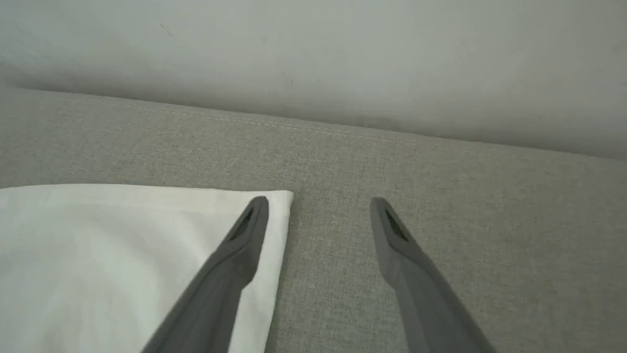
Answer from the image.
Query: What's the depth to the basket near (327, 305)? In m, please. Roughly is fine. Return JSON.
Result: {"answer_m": null}
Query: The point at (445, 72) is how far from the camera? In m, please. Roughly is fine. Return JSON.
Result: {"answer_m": 0.24}
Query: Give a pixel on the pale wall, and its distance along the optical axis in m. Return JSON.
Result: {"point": [321, 46], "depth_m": 0.24}
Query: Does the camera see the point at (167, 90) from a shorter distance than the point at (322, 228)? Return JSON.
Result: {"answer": false}
